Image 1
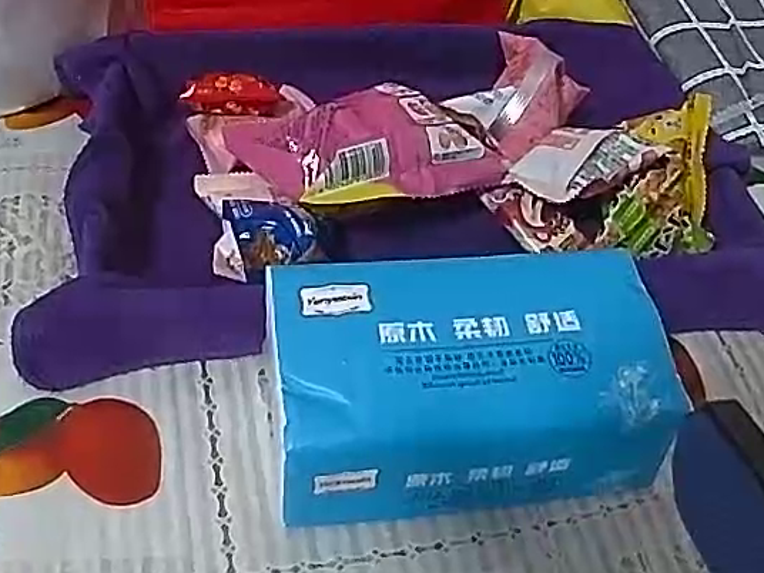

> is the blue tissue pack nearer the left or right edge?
right
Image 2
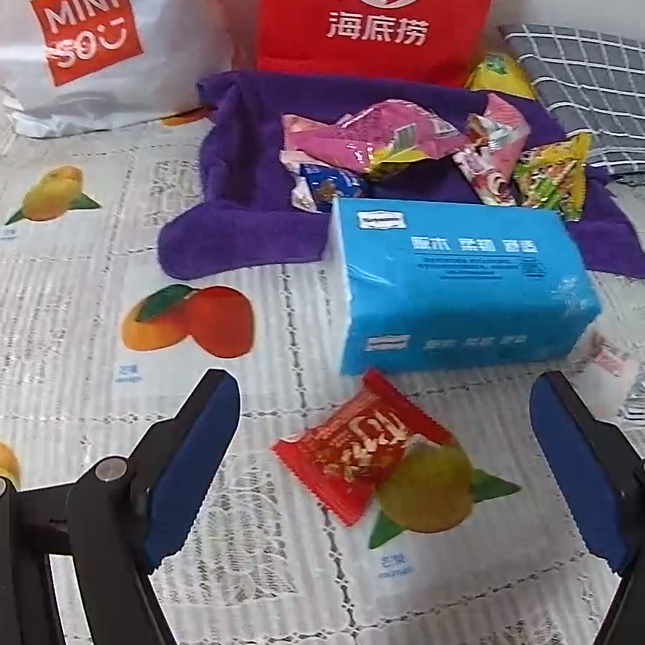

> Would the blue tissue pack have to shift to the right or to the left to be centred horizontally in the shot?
left
